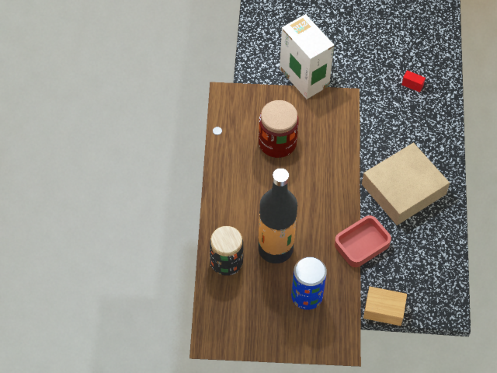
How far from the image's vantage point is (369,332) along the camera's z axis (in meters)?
3.442

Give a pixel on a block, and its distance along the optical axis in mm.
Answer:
[413, 81], 2738 mm

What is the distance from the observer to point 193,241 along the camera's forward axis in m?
3.588

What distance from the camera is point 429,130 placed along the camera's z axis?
270.6 centimetres

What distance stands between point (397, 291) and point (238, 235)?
1.185 feet

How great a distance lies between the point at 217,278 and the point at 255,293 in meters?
0.087

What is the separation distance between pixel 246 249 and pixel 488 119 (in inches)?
60.83

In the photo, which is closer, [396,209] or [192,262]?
[396,209]

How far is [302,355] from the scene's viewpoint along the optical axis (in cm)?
242.0

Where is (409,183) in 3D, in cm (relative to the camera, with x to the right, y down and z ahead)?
(35.0, -0.6, 257.5)

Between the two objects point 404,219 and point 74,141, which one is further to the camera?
point 74,141

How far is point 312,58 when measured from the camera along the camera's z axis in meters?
2.614

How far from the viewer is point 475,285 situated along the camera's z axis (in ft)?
11.564

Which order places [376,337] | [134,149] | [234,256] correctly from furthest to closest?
[134,149] → [376,337] → [234,256]

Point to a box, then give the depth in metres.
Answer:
(306, 56), 2.621 metres

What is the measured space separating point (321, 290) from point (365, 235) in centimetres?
21.2

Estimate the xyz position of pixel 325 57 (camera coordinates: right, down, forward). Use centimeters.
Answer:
(17.2, -28.8, 264.6)

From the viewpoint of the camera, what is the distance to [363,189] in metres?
2.625

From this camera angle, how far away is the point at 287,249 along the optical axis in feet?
8.165
